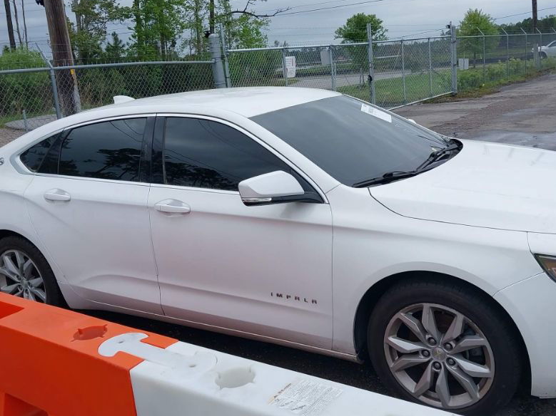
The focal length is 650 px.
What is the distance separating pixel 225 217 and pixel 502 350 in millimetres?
1619

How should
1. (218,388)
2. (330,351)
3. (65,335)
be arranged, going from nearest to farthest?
(218,388) → (65,335) → (330,351)

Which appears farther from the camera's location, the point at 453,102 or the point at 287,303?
the point at 453,102

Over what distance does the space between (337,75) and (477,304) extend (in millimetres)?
11406

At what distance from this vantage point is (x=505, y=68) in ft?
85.5

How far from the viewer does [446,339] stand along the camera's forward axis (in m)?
3.11

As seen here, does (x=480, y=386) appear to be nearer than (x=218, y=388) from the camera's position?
No

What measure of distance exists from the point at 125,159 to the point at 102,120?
393 millimetres

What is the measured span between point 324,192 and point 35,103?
7.23 m

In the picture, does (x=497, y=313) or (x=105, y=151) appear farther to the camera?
(x=105, y=151)

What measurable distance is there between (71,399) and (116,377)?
1.00 ft

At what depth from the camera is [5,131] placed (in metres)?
8.84

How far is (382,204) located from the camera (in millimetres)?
3301

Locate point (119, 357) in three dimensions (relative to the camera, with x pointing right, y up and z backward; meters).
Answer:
(-0.59, -0.56, -2.51)

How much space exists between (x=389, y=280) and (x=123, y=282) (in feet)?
5.87

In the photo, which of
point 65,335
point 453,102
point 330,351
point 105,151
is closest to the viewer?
point 65,335

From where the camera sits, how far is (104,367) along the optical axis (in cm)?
249

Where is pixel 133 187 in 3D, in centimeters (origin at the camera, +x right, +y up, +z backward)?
(-89, 13, -409)

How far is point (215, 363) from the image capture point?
2426mm

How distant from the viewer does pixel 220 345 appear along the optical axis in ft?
14.1

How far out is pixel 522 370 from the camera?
9.89 feet

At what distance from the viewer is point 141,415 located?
7.89ft

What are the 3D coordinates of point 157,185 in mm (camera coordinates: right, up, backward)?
(-730, 138, -4012)
